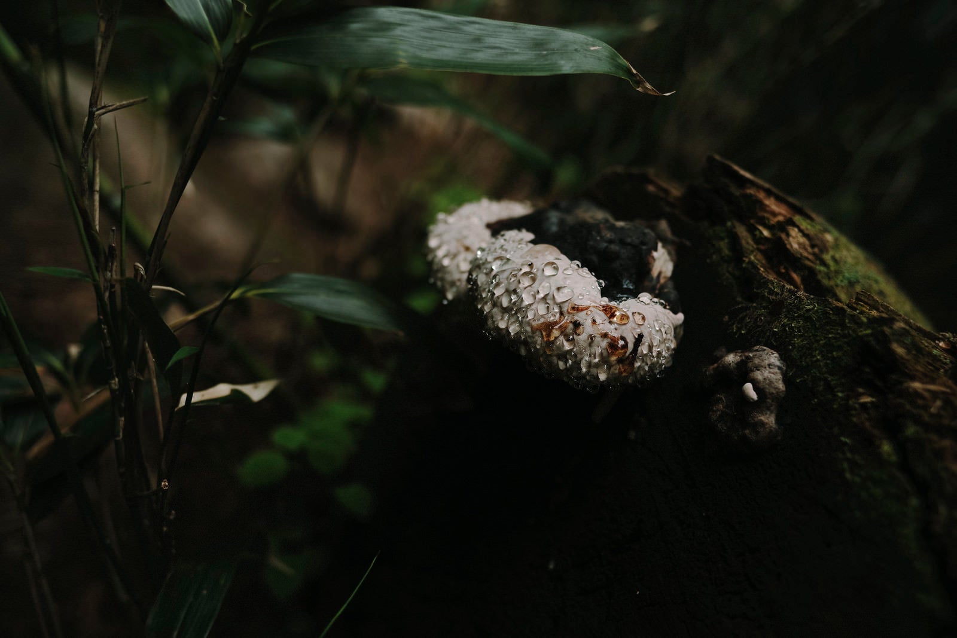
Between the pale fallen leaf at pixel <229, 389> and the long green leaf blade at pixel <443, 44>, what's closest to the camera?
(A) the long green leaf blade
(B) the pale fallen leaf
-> A
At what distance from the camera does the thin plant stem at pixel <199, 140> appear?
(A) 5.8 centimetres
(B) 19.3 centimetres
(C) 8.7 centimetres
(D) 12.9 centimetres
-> B
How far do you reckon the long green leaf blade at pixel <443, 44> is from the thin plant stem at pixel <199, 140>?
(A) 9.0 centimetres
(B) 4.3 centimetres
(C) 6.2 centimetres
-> A
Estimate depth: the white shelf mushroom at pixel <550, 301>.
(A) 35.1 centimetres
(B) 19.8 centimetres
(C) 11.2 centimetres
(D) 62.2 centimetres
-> B
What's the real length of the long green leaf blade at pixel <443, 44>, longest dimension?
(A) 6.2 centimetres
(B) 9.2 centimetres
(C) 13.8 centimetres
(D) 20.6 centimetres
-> C
